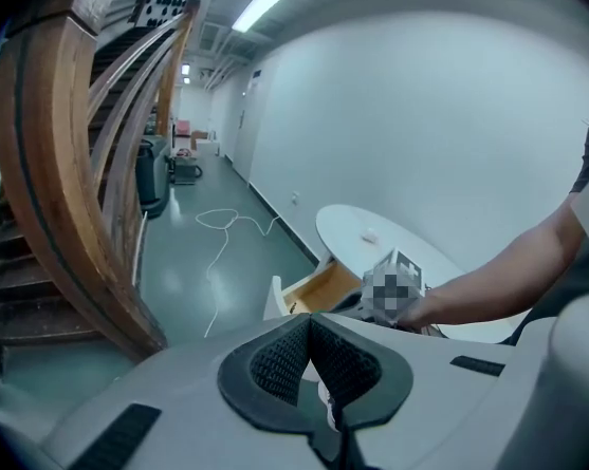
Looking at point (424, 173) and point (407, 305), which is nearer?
point (407, 305)

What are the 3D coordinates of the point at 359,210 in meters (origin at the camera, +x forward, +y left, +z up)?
(0.700, -0.298, 0.114)

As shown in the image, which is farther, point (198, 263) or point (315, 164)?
point (315, 164)

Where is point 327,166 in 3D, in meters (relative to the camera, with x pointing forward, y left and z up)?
(1.177, -0.251, 0.541)

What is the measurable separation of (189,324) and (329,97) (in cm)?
185.1

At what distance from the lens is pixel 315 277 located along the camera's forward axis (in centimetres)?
50.2

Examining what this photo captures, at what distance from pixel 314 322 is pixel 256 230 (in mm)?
1574

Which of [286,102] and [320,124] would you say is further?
[286,102]

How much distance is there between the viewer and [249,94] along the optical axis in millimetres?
2253

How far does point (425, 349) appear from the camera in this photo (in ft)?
0.156

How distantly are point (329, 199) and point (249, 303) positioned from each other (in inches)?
37.38

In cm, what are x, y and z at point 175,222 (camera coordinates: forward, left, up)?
(136.8, 115.8, 12.3)

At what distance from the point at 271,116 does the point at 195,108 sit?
4698mm

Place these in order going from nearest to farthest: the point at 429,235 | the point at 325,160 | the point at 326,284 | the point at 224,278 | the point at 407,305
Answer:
the point at 407,305
the point at 326,284
the point at 429,235
the point at 224,278
the point at 325,160

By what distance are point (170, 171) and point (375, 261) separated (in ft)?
8.703

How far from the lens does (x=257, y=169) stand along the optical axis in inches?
85.36

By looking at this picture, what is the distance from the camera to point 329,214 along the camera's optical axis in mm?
564

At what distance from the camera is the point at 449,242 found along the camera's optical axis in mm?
588

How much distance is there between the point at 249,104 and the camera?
225.9 centimetres

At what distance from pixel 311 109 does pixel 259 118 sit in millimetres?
1156

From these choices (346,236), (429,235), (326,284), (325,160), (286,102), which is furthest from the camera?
(286,102)

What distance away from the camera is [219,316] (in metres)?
0.849

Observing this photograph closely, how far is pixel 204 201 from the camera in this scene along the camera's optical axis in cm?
180.6
